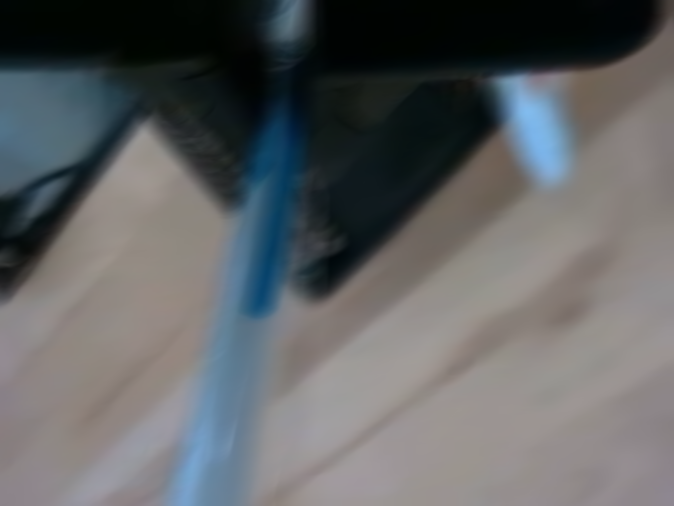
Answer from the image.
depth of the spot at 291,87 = 3.1 inches
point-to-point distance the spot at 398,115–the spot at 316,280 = 3.7 inches
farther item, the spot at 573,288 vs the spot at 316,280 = the spot at 316,280
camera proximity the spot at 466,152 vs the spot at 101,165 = the spot at 466,152
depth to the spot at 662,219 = 7.5 inches
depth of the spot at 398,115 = 8.7 inches
